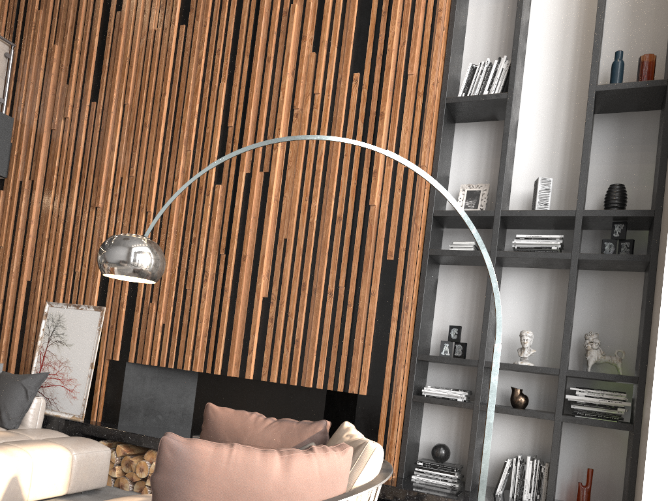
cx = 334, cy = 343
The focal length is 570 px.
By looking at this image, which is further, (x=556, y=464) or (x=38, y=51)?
(x=38, y=51)

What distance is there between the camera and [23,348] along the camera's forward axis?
5.37 m

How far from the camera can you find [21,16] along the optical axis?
577 cm

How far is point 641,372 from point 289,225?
2.58 m

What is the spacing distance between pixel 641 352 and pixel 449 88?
2.26 m

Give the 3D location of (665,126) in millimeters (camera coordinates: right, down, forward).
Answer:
(2026, -1327, 3488)

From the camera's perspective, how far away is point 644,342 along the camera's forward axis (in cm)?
344

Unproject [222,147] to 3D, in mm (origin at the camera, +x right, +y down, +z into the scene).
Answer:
(-911, -1593, 4647)

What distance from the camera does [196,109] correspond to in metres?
4.75

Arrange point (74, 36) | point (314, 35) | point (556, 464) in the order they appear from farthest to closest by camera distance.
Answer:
1. point (74, 36)
2. point (314, 35)
3. point (556, 464)

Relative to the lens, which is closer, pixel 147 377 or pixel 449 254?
pixel 449 254

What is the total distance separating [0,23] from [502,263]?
18.6 ft

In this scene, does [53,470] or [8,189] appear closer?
[53,470]

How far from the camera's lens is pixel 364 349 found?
397cm

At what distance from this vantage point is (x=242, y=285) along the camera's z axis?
14.5 feet

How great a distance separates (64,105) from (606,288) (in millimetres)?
5017

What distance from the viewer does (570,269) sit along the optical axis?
11.9 feet

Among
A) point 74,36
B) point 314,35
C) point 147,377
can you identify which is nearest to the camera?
point 314,35

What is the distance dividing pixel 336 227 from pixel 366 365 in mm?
1040

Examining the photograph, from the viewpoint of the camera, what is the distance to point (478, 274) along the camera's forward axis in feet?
13.8

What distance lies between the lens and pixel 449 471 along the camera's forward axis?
3924 millimetres

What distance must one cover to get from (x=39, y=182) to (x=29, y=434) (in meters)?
2.56

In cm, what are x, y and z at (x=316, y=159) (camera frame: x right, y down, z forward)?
(-13, -138, 429)
